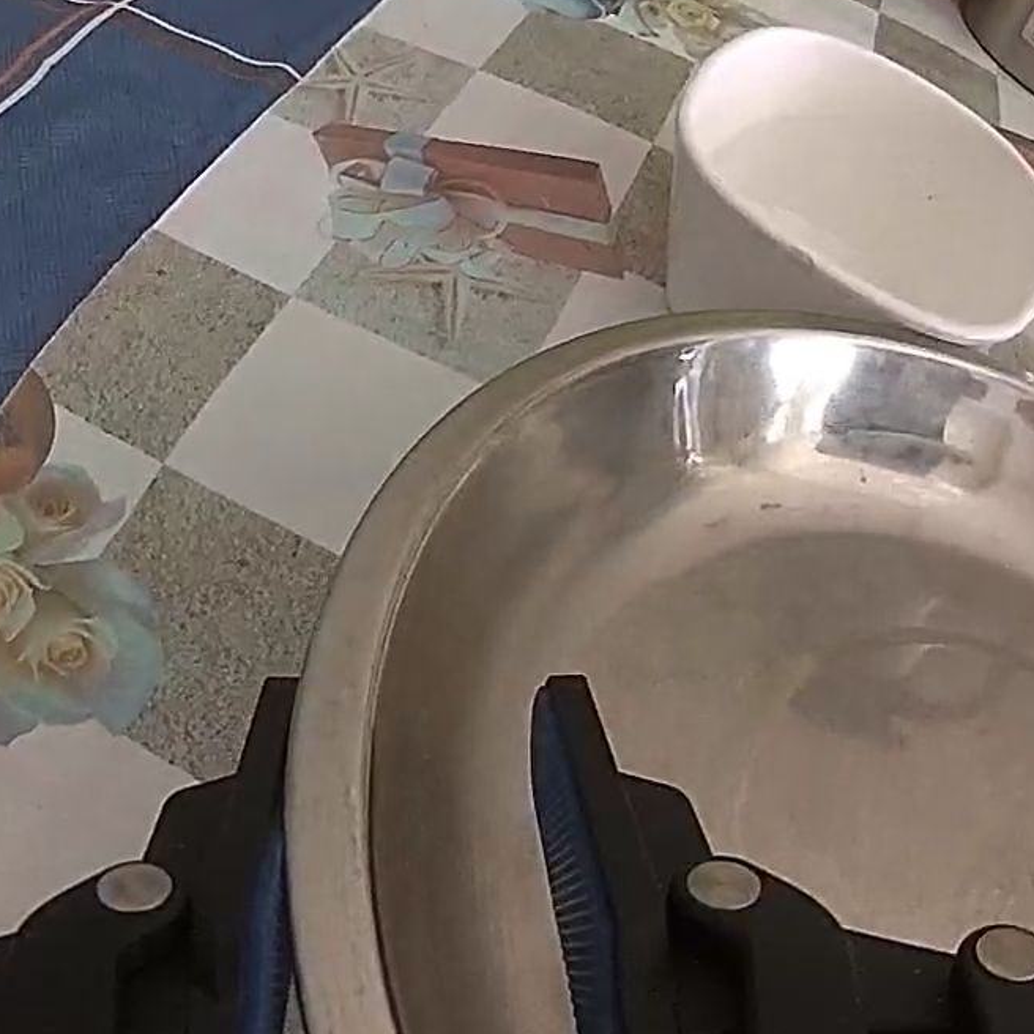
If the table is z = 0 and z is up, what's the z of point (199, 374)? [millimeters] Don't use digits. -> Zero millimetres.
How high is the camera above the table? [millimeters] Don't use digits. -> Two hundred three millimetres.
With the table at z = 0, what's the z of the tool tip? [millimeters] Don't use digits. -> Seventy-four millimetres.
